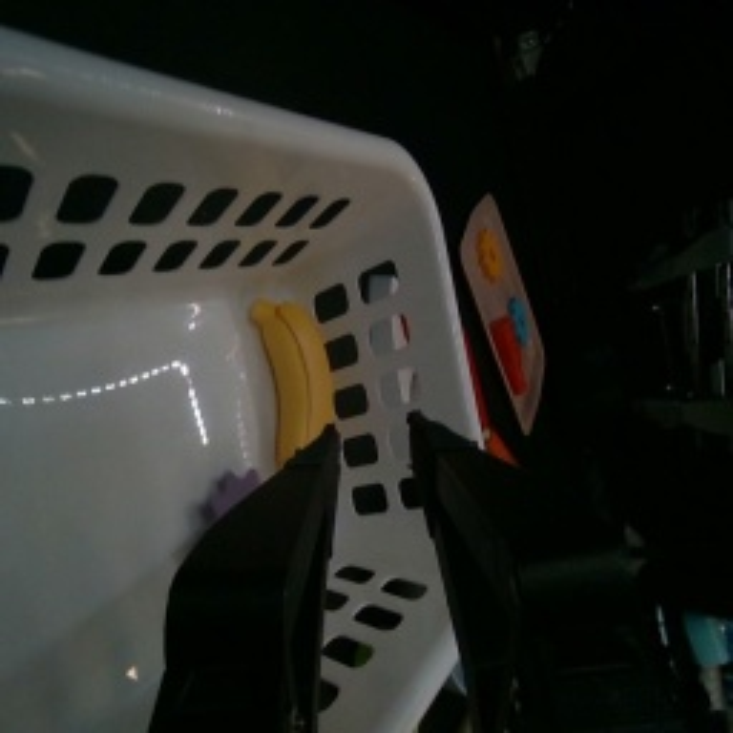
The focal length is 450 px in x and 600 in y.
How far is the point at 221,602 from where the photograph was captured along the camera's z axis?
2.73 inches

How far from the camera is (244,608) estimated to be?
69 millimetres

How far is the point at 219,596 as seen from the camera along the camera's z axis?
0.070 meters

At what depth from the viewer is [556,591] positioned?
0.071 m

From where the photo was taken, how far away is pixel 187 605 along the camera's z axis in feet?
0.226

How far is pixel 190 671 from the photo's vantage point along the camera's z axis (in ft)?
0.224

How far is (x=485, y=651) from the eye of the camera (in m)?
0.102
